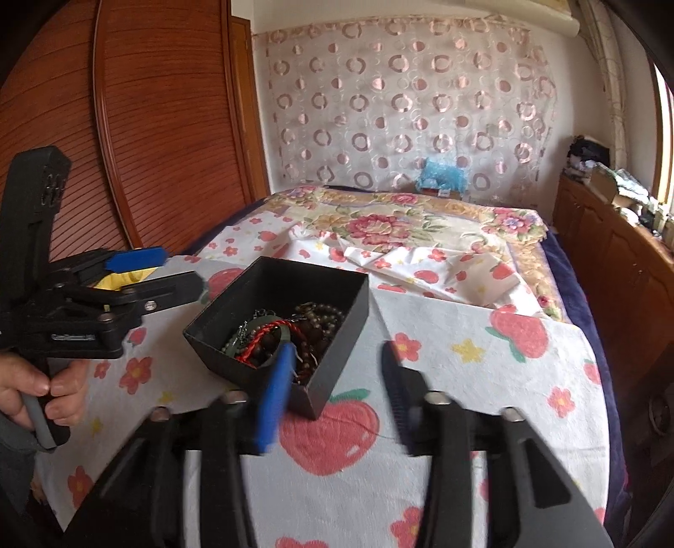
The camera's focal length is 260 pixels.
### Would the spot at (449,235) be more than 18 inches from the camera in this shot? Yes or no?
Yes.

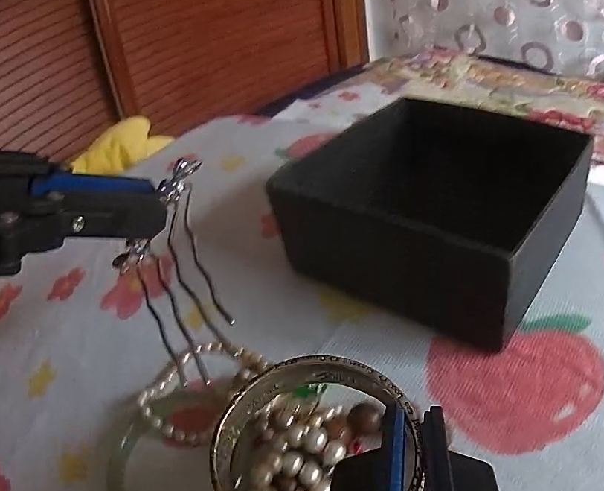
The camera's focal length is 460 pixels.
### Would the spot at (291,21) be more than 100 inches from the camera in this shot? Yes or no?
No.

